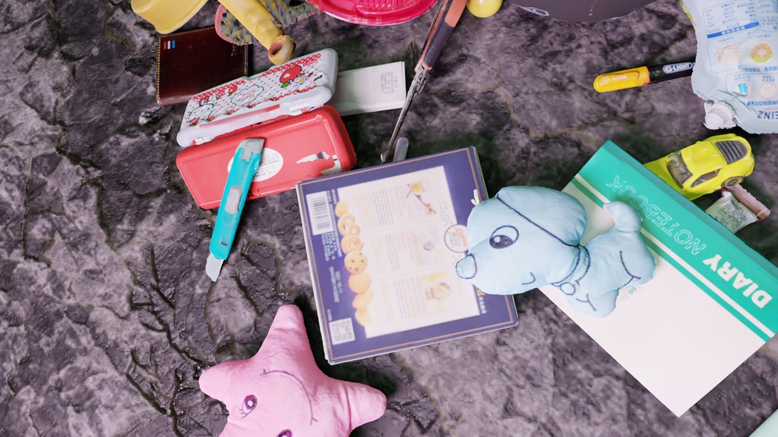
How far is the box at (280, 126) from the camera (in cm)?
60.5
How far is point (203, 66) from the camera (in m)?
0.670
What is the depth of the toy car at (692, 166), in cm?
50.6
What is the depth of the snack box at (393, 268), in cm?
54.5
